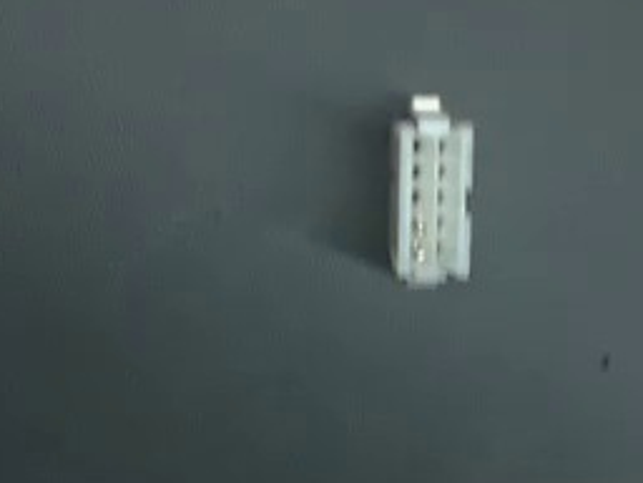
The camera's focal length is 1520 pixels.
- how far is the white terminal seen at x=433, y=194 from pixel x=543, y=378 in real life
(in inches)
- 1.8 in.
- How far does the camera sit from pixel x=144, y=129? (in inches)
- 10.3 in.
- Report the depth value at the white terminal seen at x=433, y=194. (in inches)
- 9.8 in.
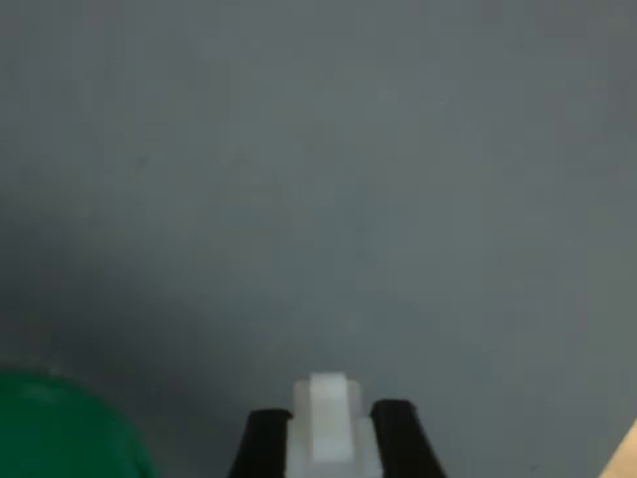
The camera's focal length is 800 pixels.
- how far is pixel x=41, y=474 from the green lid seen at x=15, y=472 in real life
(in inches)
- 0.3 in.
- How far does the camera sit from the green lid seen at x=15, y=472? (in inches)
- 8.9 in.
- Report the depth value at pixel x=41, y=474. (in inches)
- 8.9 in.
